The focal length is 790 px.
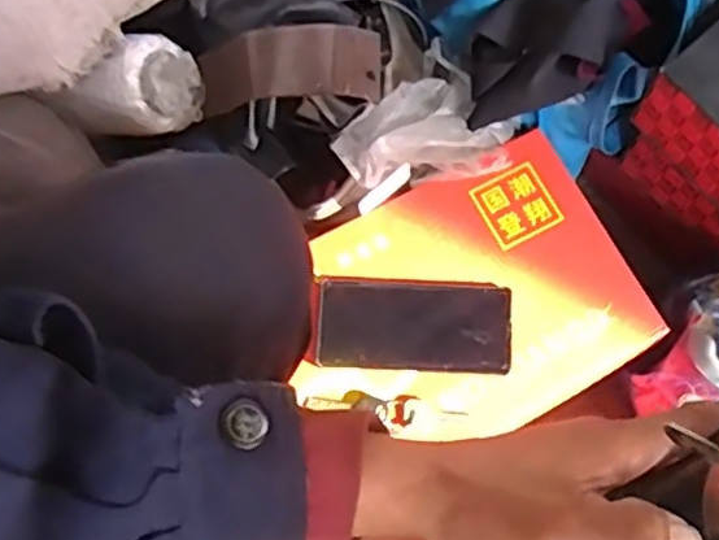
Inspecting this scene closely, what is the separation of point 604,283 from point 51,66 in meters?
0.47

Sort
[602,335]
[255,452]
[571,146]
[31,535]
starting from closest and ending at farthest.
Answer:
1. [31,535]
2. [255,452]
3. [602,335]
4. [571,146]

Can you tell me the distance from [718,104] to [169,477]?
49.1 centimetres

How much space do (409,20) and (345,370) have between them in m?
0.31

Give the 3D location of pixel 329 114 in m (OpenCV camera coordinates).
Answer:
(-0.023, -0.128, 0.673)

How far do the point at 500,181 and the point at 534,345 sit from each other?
0.484 feet

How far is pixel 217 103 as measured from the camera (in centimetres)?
69.9

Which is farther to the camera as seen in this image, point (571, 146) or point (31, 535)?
point (571, 146)

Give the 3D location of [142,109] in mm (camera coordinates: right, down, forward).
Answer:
(-176, -129, 672)

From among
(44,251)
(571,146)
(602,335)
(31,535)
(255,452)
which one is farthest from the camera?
(571,146)

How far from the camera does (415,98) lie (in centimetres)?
67.6

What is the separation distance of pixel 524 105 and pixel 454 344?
0.664 ft

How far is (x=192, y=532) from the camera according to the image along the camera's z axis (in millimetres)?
306

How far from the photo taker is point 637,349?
0.65 metres

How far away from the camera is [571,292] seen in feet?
2.16

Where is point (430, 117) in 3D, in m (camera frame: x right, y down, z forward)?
(0.062, -0.128, 0.677)

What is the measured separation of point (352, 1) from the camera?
69.2 centimetres

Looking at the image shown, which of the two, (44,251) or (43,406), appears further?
(44,251)

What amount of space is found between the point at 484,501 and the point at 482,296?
358mm

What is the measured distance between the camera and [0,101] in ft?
2.08

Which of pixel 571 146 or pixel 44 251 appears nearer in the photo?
pixel 44 251

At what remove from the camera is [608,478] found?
30.8 centimetres

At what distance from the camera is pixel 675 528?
0.29 m
